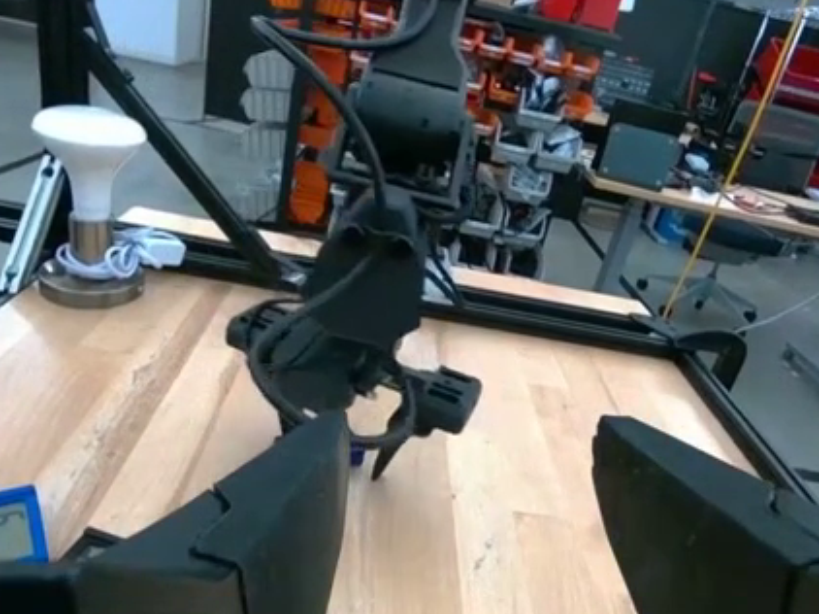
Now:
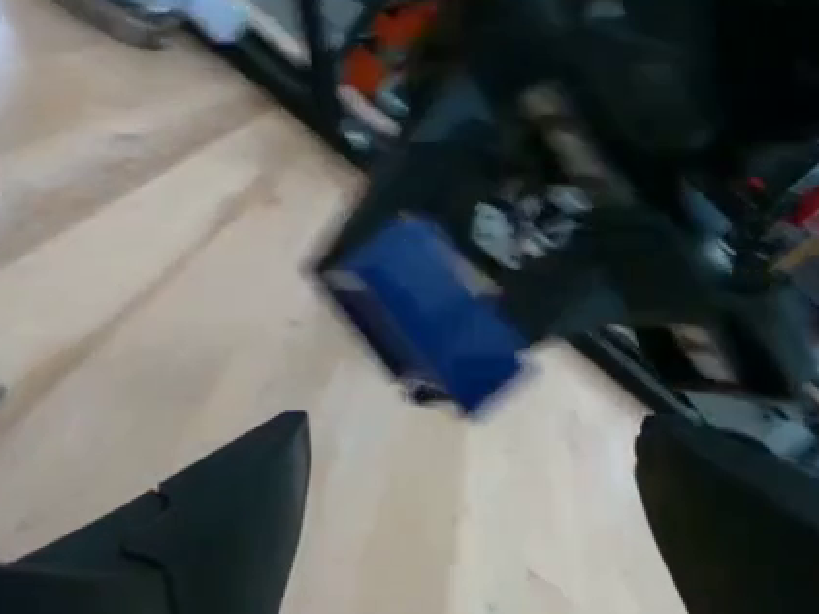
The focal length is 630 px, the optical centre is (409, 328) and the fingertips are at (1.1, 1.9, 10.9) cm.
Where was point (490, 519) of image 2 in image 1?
[477, 491]
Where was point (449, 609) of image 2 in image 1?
[456, 555]
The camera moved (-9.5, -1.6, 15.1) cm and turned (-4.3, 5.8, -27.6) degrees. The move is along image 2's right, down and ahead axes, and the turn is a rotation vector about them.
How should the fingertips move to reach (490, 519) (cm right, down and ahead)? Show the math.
Same point in image 1: (477, 491)
Lens distortion: small
Without the rotation = (477, 491) rotated by (4.3, -5.8, 27.6) degrees = (344, 441)
Disparity in x = 344 - 490 = -146 px
Pixels from centre = 344 - 409 = -65 px
Depth = (focal length * move right - pixels from centre * move ahead) / disparity = (630 * (-9.5) - (-65) * 15.1) / (-146) = (-5985 - (-981.5)) / (-146) = -5003.5 / (-146) = 34.3 cm
Right of the camera = (x - centre x) * depth / focal length = (490 - 409) * 34.3 / 630 = 4.4 cm
Down from the camera = (y - centre y) * depth / focal length = (519 - 328) * 34.3 / 630 = 10.4 cm
Offset = (right, down, depth) - fingertips = (4.4, 10.4, 34.3) - (1.1, 1.9, 10.9) = (3.3, 8.5, 23.4) cm
Between the fingers? no
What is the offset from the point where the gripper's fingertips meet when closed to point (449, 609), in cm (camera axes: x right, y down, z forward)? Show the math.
Same point in image 1: (456, 555)
Lens distortion: small
Without the rotation = (456, 555) rotated by (4.3, -5.8, 27.6) degrees = (297, 487)
Disparity in x = 297 - 449 = -152 px
Pixels from centre = 297 - 409 = -112 px
Depth = (focal length * move right - pixels from centre * move ahead) / disparity = (630 * (-9.5) - (-112) * 15.1) / (-152) = (-5985 - (-1691.2)) / (-152) = -4293.8 / (-152) = 28.2 cm
Right of the camera = (x - centre x) * depth / focal length = (449 - 409) * 28.2 / 630 = 1.8 cm
Down from the camera = (y - centre y) * depth / focal length = (609 - 328) * 28.2 / 630 = 12.6 cm
Offset = (right, down, depth) - fingertips = (1.8, 12.6, 28.2) - (1.1, 1.9, 10.9) = (0.7, 10.7, 17.3) cm
Between the fingers? no
